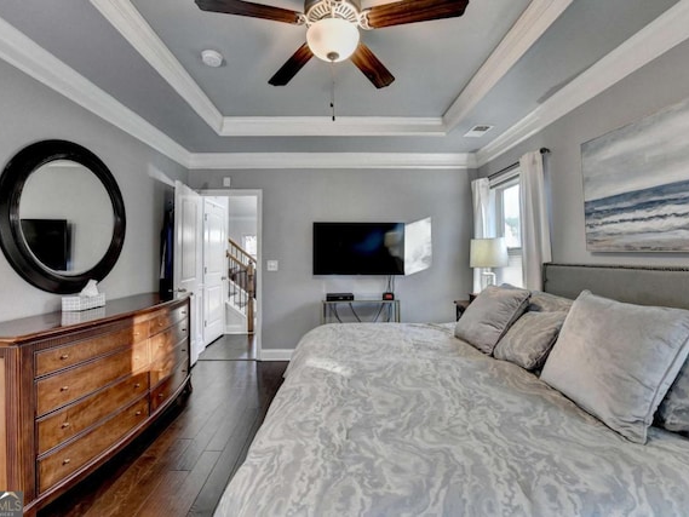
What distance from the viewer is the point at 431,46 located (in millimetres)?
2337

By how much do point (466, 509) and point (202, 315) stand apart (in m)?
4.20

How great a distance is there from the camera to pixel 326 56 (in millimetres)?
1771

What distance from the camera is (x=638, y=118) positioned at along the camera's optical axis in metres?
2.03

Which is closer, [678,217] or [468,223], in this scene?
[678,217]

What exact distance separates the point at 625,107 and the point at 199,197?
4.00 m

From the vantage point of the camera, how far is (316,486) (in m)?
0.83

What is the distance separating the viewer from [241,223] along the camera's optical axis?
32.2 ft

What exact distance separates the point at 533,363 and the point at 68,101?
3401mm

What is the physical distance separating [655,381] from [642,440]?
219 millimetres

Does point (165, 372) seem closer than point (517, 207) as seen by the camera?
Yes

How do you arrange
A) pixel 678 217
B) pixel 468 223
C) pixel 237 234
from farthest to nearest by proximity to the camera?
pixel 237 234, pixel 468 223, pixel 678 217

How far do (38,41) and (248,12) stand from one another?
54.3 inches

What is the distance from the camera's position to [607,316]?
1.44m

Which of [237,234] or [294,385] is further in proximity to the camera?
[237,234]

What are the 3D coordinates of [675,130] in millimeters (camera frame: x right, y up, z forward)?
(1719, 669, 1794)

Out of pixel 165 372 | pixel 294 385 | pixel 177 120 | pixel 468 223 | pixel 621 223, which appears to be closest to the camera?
pixel 294 385

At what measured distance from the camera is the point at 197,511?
1651mm

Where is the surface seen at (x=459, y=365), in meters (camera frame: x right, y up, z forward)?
(0.59, -0.55, 1.75)

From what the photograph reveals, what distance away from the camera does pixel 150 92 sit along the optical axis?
8.38ft

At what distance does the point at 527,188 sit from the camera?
118 inches

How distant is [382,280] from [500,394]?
2.83 m

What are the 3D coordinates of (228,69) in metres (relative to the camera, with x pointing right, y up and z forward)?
(-0.90, 1.45, 2.52)
